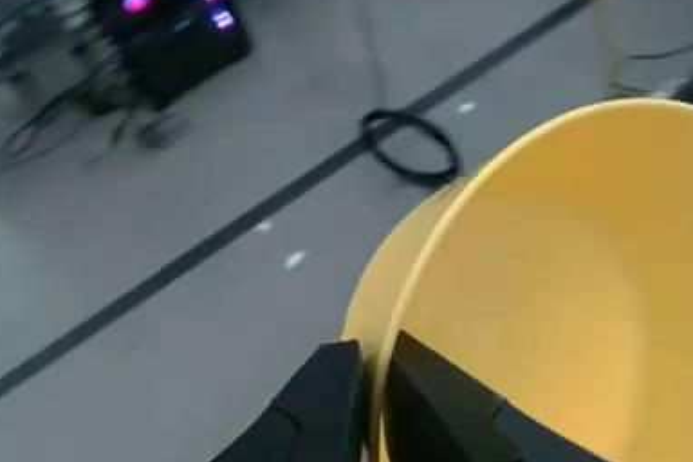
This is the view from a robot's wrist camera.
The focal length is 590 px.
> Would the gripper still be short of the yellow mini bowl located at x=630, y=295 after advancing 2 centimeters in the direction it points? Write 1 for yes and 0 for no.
1
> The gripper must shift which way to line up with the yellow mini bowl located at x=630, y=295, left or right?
right
